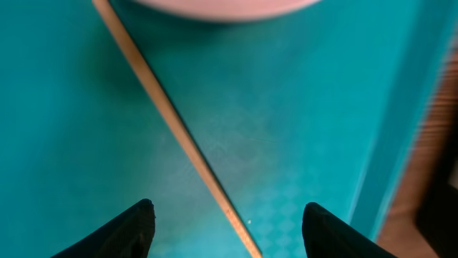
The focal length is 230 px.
Please tell me the depth of the teal tray at (299, 89) as seen from the camera.
I'd say 5.4 inches.
Figure out whether the teal tray at (299, 89) lies left or right of the hand.
Should be right.
